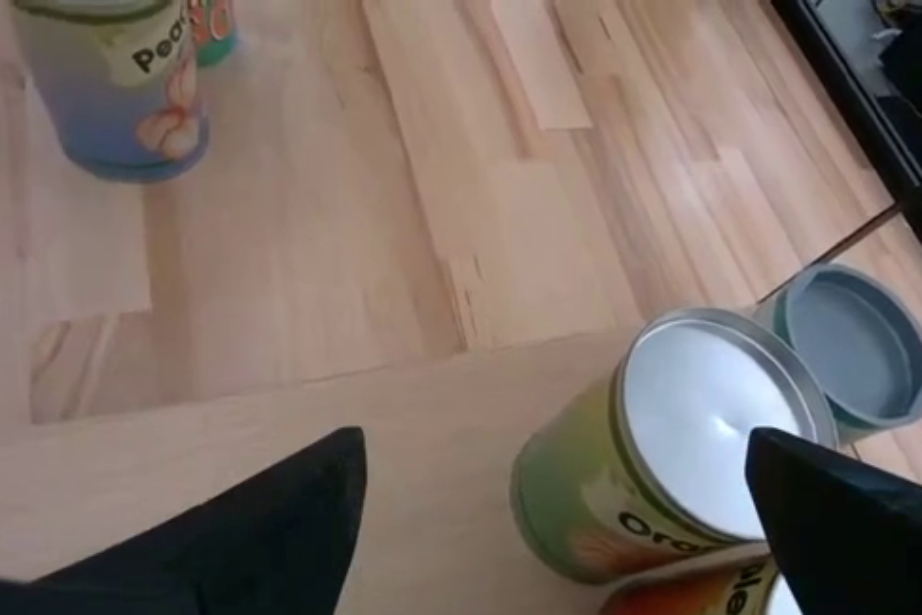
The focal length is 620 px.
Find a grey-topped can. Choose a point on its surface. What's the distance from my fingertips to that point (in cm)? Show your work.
Where the fingertips would meet: at (568, 450), depth: about 10.9 cm
Grey-topped can: at (839, 318), depth: about 22.8 cm
Forward = object depth - fingertip depth = 22.8 - 10.9 = 11.9 cm
Right of the fingertips: about 11.3 cm
Down from the fingertips: about -2.8 cm
Straight-line distance = sqrt(forward^2 + right^2 + down^2) = sqrt(11.9^2 + 11.3^2 + (-2.8)^2) = 16.6 cm
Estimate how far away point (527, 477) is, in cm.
23.1
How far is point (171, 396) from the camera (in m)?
0.262
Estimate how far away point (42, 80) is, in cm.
26.0
